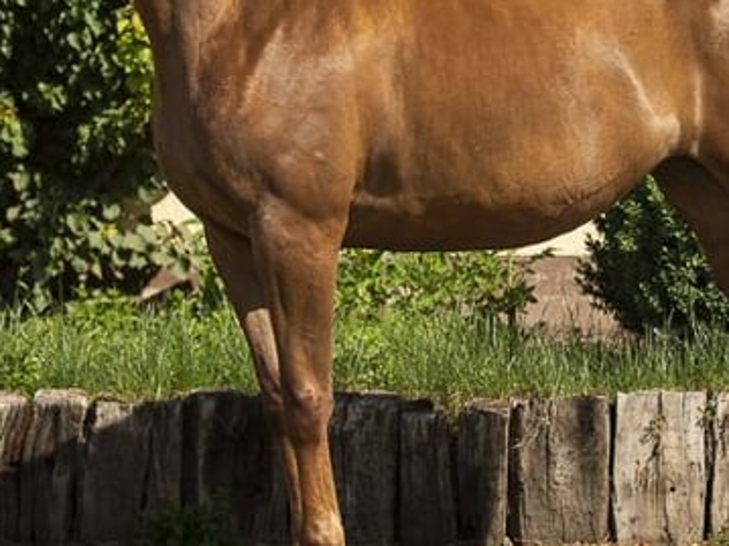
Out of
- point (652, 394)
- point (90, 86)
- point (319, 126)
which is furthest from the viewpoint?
point (90, 86)

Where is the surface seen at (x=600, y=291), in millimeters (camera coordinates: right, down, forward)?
(953, 74, 8177)

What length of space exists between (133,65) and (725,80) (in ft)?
12.6

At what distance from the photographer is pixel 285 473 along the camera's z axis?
6.17 meters

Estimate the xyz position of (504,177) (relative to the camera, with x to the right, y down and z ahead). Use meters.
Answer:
(0.41, -0.28, 5.92)

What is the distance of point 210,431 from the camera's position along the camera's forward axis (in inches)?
273

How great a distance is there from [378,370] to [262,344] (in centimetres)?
151

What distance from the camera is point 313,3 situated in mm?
5789

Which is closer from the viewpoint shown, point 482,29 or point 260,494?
point 482,29

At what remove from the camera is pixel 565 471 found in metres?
6.88

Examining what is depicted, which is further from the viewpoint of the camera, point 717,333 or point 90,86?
point 90,86

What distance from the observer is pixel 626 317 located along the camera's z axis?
803 cm

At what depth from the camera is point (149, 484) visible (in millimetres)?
6965

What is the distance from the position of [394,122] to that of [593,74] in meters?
0.62

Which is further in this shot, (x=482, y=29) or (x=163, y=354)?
(x=163, y=354)

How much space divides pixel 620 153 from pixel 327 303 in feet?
3.26

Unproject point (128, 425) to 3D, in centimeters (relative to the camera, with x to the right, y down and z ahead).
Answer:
(-81, 52, 694)

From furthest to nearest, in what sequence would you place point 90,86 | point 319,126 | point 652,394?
point 90,86, point 652,394, point 319,126

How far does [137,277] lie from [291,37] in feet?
13.4

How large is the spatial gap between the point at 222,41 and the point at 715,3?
58.9 inches

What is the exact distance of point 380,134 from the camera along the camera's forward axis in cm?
584

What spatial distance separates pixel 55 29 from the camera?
9.14m

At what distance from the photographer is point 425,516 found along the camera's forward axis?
694 cm
